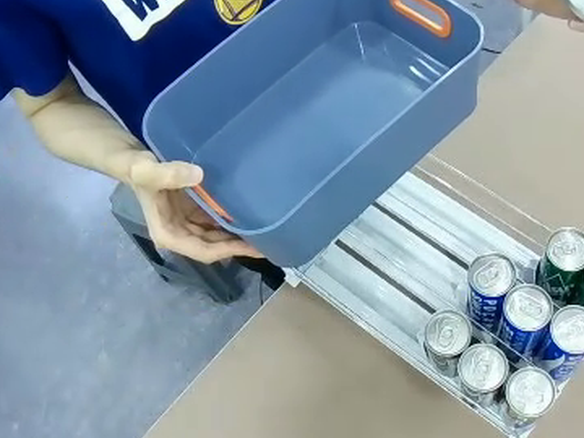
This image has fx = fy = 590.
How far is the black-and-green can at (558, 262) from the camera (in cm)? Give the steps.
Actual span ≈ 4.7 cm
Endpoints: (541, 255), (582, 272)
Span in pixels = √((582 - 541)² + (272 - 255)²) = 44 px
Distance from the camera = focal length · actual span / span in pixels = 590 · 4.7 / 44 = 63.0 cm
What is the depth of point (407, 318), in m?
0.747
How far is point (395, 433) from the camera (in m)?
0.700
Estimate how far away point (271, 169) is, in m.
0.564
